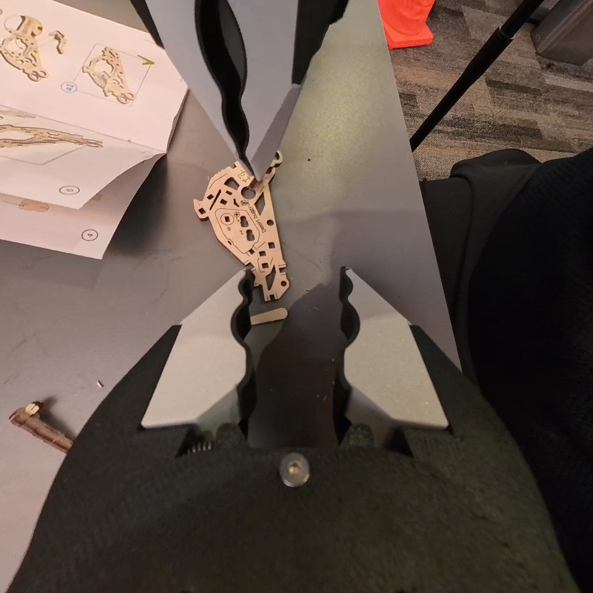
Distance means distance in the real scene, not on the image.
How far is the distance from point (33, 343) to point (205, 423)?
124 millimetres

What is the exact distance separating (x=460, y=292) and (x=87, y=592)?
250 mm

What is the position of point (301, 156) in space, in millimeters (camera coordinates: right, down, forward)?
(4, -103, 183)

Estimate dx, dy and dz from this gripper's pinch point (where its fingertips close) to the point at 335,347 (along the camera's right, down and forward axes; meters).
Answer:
(0.025, 0.048, 0.006)

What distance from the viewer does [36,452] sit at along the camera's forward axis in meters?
0.115

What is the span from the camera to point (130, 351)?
13.2cm

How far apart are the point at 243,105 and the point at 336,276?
105 millimetres

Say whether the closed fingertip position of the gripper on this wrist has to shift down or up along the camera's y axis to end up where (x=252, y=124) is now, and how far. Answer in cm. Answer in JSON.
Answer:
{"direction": "up", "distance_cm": 6.4}

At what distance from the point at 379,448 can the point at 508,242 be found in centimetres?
21.6

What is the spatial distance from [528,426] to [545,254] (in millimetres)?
117

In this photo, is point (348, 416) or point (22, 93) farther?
point (22, 93)

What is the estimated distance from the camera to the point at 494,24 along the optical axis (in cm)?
152.1

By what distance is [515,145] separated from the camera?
133.7 cm

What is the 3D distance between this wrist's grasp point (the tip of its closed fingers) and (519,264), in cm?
17.0

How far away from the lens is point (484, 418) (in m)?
0.062

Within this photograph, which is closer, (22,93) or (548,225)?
(22,93)

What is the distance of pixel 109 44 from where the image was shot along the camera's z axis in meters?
0.167

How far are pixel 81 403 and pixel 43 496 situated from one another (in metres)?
0.040

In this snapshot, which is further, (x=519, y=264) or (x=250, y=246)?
(x=519, y=264)

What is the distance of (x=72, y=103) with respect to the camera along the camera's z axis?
0.494ft

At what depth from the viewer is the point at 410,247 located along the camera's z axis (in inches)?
7.35

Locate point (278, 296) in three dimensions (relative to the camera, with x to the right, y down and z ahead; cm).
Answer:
(-1.1, 0.0, 15.5)

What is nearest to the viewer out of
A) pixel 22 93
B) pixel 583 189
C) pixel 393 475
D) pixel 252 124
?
pixel 393 475

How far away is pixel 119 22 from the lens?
172 millimetres

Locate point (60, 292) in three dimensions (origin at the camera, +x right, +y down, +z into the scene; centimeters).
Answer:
(-12.4, -0.2, 13.1)

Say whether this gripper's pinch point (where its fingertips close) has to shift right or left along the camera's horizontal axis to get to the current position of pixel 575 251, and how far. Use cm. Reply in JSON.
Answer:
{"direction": "right", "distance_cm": 17.6}

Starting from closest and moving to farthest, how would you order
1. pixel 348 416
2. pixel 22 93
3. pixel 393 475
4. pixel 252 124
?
pixel 393 475 → pixel 348 416 → pixel 252 124 → pixel 22 93
